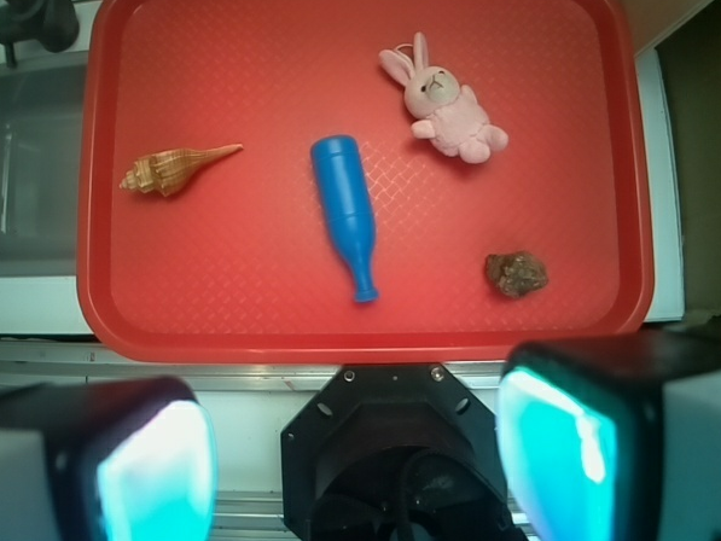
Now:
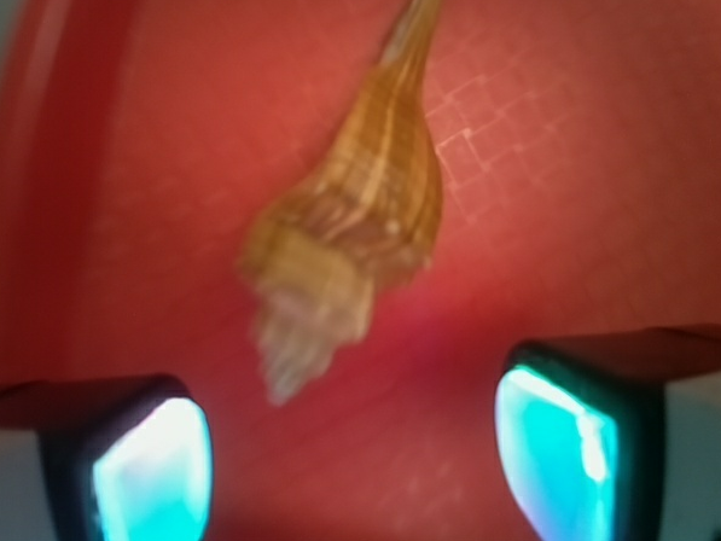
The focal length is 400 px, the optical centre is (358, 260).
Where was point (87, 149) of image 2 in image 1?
[105, 226]
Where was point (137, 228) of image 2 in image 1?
[124, 245]
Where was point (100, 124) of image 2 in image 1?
[108, 218]
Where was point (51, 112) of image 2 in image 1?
[94, 217]
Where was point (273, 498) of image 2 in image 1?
[181, 320]
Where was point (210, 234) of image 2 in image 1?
[145, 241]
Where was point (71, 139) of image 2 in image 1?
[101, 224]
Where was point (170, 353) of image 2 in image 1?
[140, 280]
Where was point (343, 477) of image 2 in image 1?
[201, 307]
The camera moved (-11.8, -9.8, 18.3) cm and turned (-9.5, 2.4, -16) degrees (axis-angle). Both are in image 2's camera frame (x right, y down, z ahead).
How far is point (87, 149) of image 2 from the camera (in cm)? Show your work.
In image 1: (105, 226)
Lens distortion: too large to triangulate
Depth ≈ 8.2 cm
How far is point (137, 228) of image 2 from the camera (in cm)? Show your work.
In image 1: (124, 245)
Lens distortion: small
Corrected for the turn = (124, 245) rotated by (9.5, -2.4, 16) degrees = (116, 106)
Parallax in y = 106 − 228 = -122 px
Pixels from centre = 106 − 260 = -154 px
Depth = (focal length × move down − pixels from centre × move ahead) ÷ parallax = (400 × (-9.8) − (-154) × 18.3) ÷ (-122) = (-3920 − (-2818.2)) ÷ (-122) = -1101.8 ÷ (-122) = 9.0 cm
